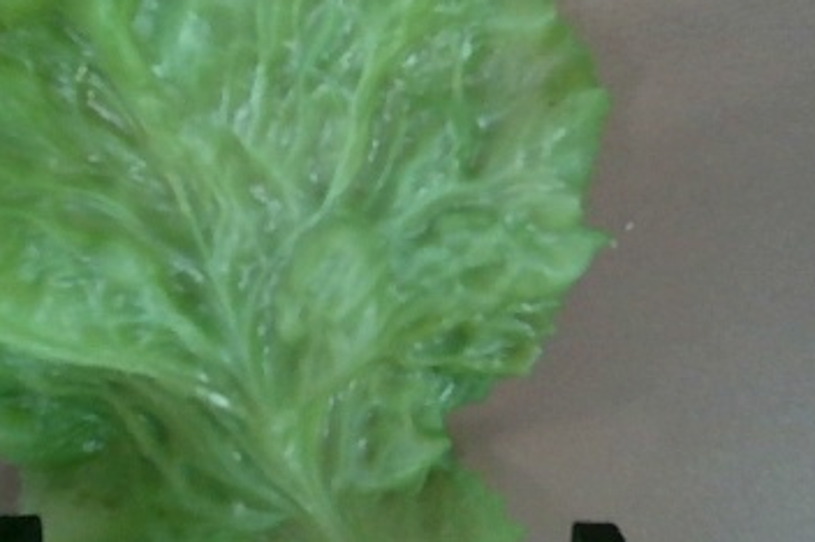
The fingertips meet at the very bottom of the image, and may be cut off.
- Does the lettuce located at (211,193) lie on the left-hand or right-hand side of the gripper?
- left
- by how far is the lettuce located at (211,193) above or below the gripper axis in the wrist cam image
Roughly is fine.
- 7 centimetres up
